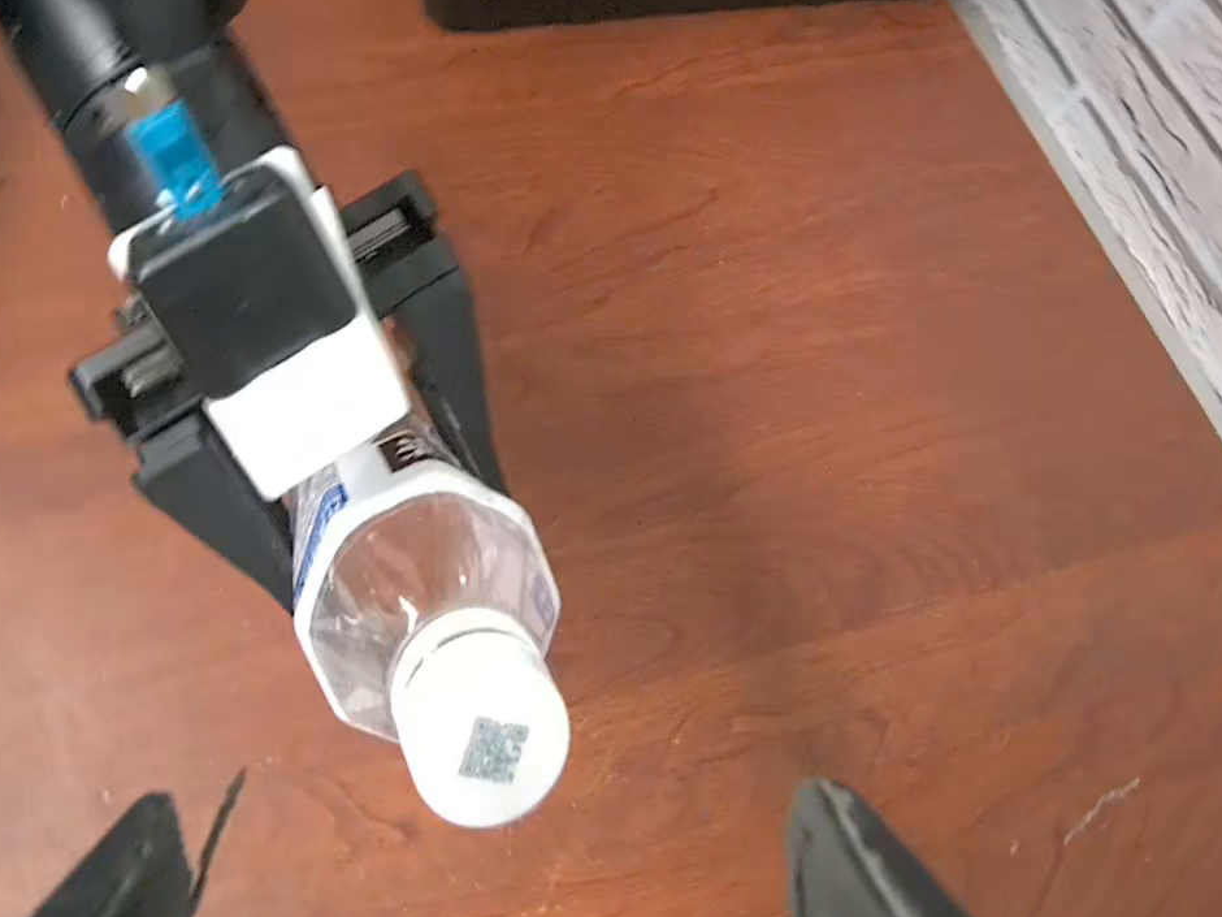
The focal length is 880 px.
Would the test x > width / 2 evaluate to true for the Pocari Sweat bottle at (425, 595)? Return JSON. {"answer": "no"}
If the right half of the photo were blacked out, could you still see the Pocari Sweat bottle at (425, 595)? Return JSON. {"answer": "yes"}
